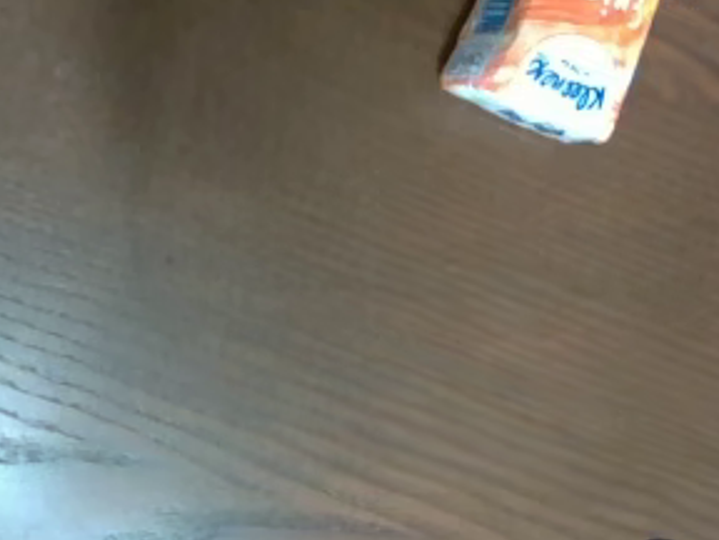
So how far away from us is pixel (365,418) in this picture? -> 29.7 centimeters
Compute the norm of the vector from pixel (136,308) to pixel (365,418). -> 9.2 centimeters
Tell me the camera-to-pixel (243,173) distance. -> 27.4 centimeters
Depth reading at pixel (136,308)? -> 26.7 centimeters
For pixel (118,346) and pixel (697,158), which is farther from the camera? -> pixel (697,158)
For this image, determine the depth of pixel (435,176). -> 29.6 centimeters
